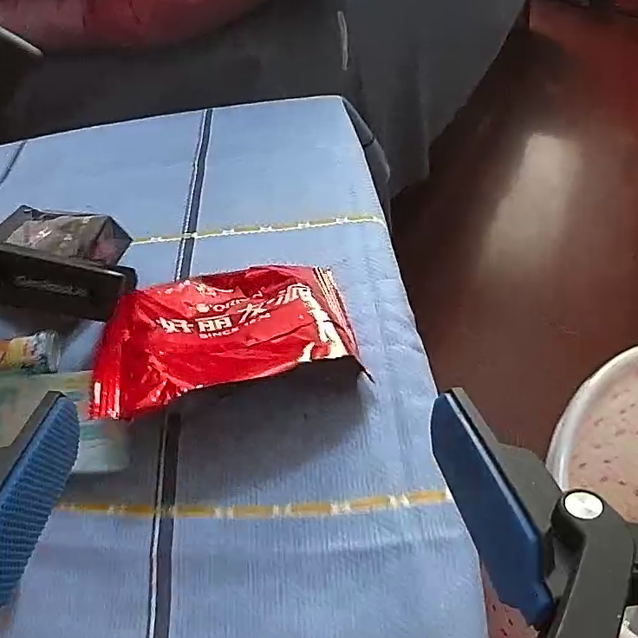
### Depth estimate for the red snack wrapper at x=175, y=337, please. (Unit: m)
It's 0.209 m away.

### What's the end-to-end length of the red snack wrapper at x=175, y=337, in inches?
4.1 in.

